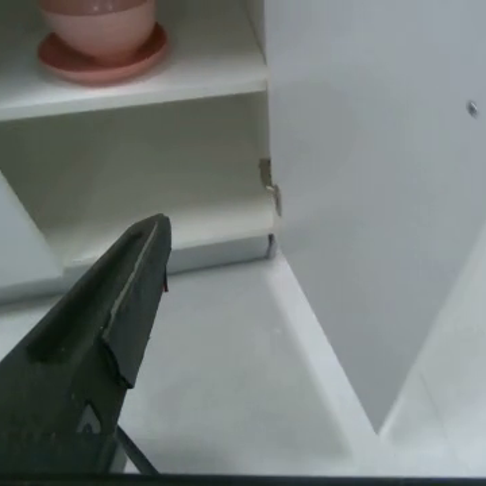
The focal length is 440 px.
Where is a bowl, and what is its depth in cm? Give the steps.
Pixel: (103, 27)
Endpoints: (54, 33), (151, 33)
Apparent size = 151 - 54 = 97 px
Physical size ≈ 11.6 cm
Depth = focal length · physical size / apparent size = 440 · 11.6 / 97 = 52.6 cm
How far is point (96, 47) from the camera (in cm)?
55.1
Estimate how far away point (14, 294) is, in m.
0.83
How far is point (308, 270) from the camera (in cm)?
67.3
